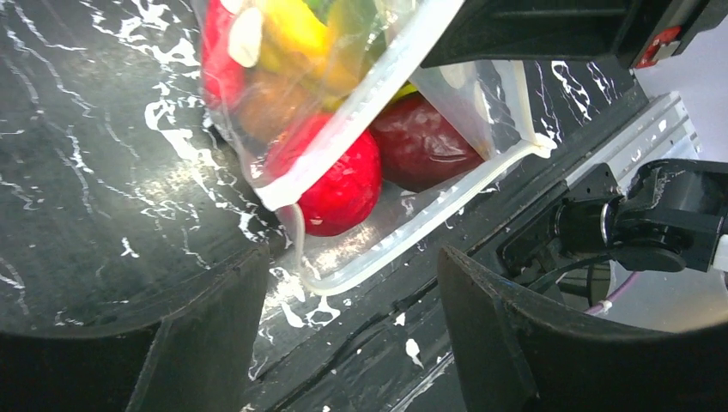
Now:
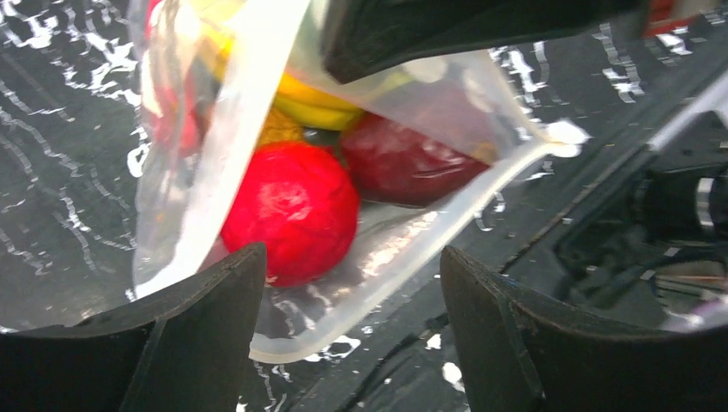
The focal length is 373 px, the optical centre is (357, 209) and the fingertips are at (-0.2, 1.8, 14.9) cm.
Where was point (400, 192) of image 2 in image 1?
[414, 172]
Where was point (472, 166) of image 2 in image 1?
[473, 158]
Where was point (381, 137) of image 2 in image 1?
[410, 123]
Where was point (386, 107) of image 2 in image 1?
[432, 93]
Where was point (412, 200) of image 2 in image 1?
[420, 182]
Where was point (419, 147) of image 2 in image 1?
[438, 135]
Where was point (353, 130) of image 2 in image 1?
[386, 115]
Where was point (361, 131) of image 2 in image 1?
[394, 116]
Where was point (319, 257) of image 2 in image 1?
[354, 212]
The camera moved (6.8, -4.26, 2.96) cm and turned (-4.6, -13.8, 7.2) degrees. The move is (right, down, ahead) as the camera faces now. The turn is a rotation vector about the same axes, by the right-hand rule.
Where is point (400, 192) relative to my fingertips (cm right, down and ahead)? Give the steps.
Match in image 1: (414, 172)
Lens distortion: small
Corrected for the turn = (414, 172) rotated by (4.6, 13.8, -7.2) degrees = (505, 124)
Parallax in x = 505 - 400 = 105 px
Pixels from centre = 505 - 357 = 148 px
Depth = (focal length × move right - pixels from centre × move ahead) / parallax = (373 × 6.8 - 148 × 2.96) / 105 = (2536.4 - 438.08) / 105 = 2098.32 / 105 = 20.0 cm
Right of the camera = (x - centre x) × depth / focal length = (400 - 357) × 20.0 / 373 = 2.3 cm
Down from the camera = (y - centre y) × depth / focal length = (192 - 209) × 20.0 / 373 = -0.9 cm
From the fingertips = (right, down, depth) - fingertips = (2.3, -0.9, 20.0) - (-0.2, 1.8, 14.9) = (2.5, -2.7, 5.1) cm
Between the fingers? no
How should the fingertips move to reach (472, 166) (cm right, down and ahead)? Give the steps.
Match in image 1: (473, 158)
Lens distortion: small
Corrected for the turn = (473, 158) rotated by (4.6, 13.8, -7.2) degrees = (574, 97)
Parallax in x = 574 - 472 = 102 px
Pixels from centre = 574 - 357 = 217 px
Depth = (focal length × move right - pixels from centre × move ahead) / parallax = (373 × 6.8 - 217 × 2.96) / 102 = (2536.4 - 642.32) / 102 = 1894.08 / 102 = 18.6 cm
Right of the camera = (x - centre x) × depth / focal length = (472 - 357) × 18.6 / 373 = 5.7 cm
Down from the camera = (y - centre y) × depth / focal length = (166 - 209) × 18.6 / 373 = -2.1 cm
From the fingertips = (right, down, depth) - fingertips = (5.7, -2.1, 18.6) - (-0.2, 1.8, 14.9) = (5.9, -3.9, 3.7) cm
Between the fingers? no
